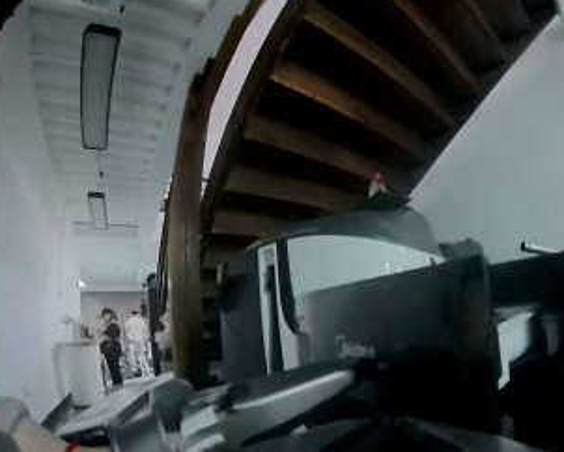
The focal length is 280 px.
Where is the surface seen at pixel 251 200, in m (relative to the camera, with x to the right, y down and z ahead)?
(-0.171, -0.140, 1.660)

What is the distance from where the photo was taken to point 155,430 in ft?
0.383

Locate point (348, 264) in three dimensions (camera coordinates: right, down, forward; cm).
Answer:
(14.1, 8.2, 60.3)

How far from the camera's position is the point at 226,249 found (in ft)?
5.942

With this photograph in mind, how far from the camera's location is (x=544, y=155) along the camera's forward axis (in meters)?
1.177

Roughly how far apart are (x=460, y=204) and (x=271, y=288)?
1.498 metres

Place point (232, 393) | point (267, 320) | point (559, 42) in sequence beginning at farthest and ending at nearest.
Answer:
point (559, 42) → point (267, 320) → point (232, 393)

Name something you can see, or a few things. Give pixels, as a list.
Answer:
- ceiling strip light [101,79]

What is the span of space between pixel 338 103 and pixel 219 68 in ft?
2.387

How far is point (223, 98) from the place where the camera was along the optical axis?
1607 mm

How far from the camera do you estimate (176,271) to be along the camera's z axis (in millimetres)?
1532

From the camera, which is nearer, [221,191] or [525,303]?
[525,303]

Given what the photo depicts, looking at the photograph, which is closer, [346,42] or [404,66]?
[346,42]

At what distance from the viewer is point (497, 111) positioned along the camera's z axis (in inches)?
56.76

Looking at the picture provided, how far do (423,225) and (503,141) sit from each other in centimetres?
129.6

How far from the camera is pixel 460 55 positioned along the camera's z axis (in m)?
1.430

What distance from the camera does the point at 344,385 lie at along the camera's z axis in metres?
0.151

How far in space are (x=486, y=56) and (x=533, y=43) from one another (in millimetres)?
397
